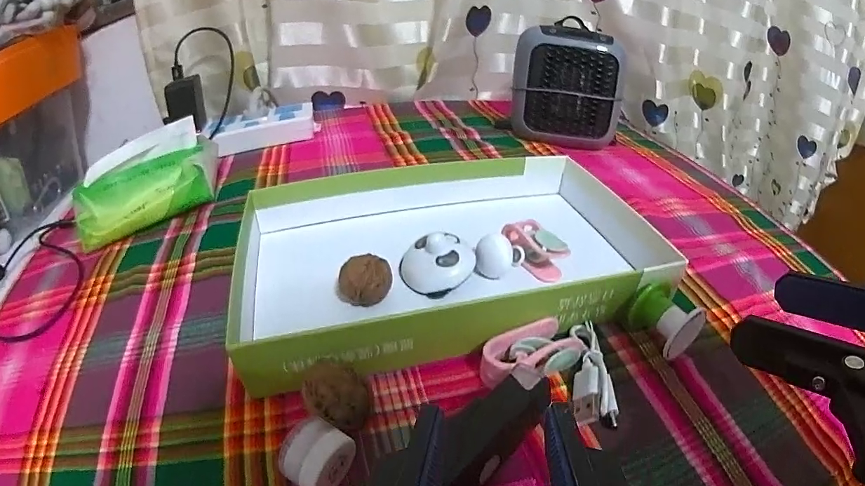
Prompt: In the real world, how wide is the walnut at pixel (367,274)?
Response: Approx. 2.9 cm.

